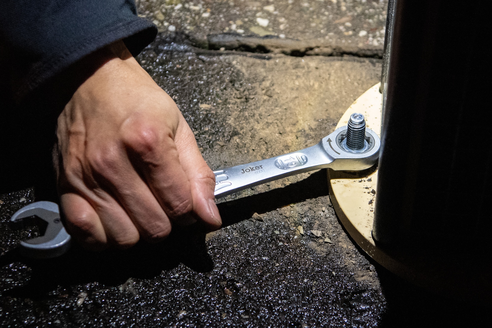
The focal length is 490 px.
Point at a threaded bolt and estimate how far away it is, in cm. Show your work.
Pixel: (356, 131)
Opposite edges: (354, 150), (357, 112)
Apparent size = sqrt((357 - 354)^2 + (150 - 112)^2) = 38 px
Real size: about 2.4 cm
Distance from the camera = focal length * real size / apparent size = 490 * 2.4 / 38 = 30.9 cm
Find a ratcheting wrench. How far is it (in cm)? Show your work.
Pixel: (300, 162)
Opposite edges: (216, 182), (380, 143)
Apparent size = sqrt((380 - 216)^2 + (182 - 143)^2) = 169 px
Real size: about 11.1 cm
Distance from the camera = focal length * real size / apparent size = 490 * 11.1 / 169 = 32.2 cm
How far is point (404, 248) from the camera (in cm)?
29.0
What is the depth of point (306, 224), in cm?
33.0
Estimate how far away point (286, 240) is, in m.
0.323
